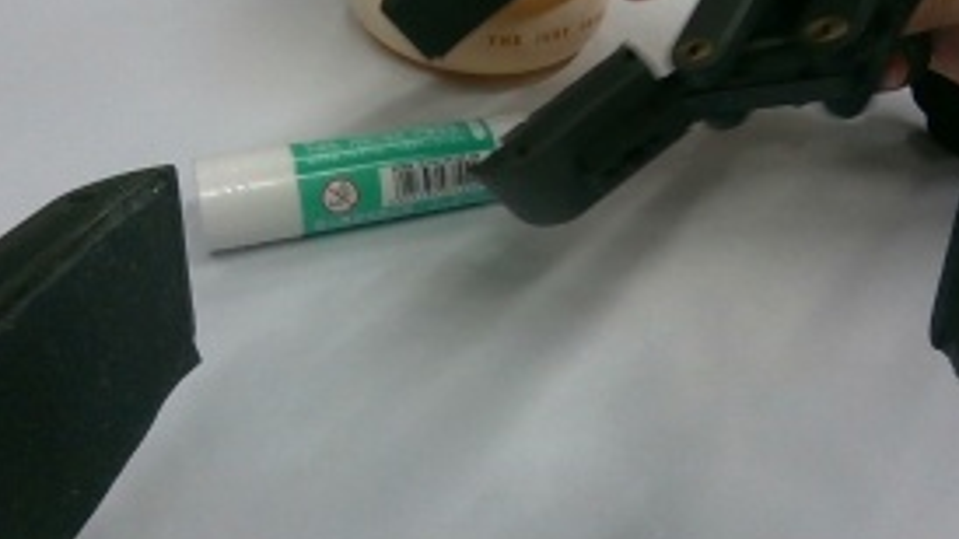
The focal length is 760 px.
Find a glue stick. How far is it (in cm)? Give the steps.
Pixel: (302, 190)
Edge pixels: (355, 137), (369, 223)
Apparent span = sqrt((369 - 355)**2 + (223 - 137)**2) = 87 px
Physical span ~ 2.4 cm
Distance = focal length * physical span / apparent span = 760 * 2.4 / 87 = 21.0 cm
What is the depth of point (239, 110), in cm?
25.5
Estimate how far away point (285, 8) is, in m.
0.306
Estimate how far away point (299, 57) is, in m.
0.281
